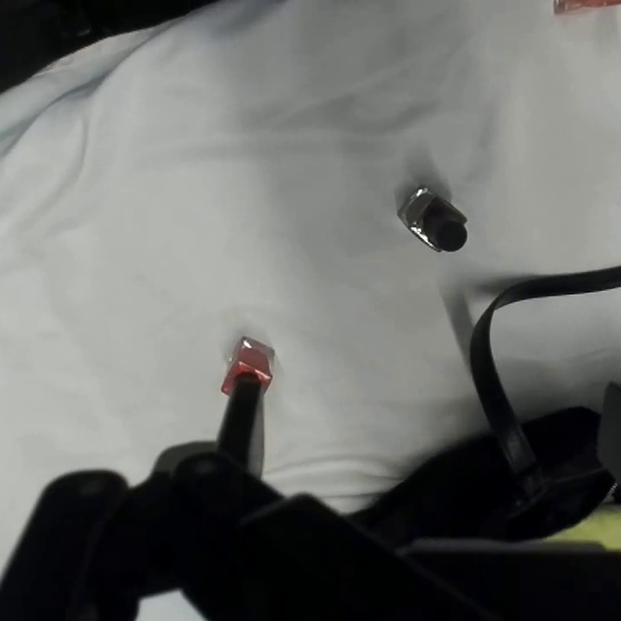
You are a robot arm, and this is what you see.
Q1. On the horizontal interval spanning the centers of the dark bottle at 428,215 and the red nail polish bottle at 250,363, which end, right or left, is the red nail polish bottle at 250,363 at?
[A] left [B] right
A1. A

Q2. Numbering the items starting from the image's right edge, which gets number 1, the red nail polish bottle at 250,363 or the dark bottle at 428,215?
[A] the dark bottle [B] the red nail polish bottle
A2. A

